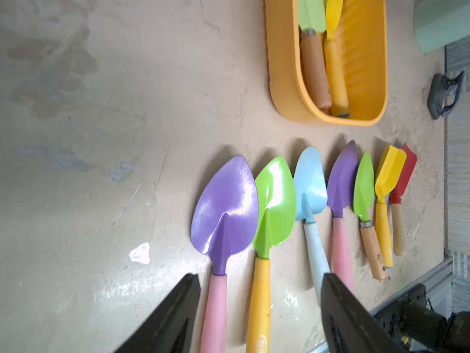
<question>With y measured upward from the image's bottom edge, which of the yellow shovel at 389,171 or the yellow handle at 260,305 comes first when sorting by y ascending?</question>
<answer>The yellow handle.</answer>
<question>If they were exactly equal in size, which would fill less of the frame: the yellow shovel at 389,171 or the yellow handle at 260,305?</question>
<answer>The yellow shovel.</answer>
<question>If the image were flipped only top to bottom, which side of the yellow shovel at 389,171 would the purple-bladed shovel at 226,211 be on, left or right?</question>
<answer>Left.</answer>
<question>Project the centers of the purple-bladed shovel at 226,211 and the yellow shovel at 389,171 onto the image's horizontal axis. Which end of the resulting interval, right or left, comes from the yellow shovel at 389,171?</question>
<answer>Right.</answer>
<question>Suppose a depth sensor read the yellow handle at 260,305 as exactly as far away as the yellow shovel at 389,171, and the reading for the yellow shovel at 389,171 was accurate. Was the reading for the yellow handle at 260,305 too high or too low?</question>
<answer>Too high.</answer>
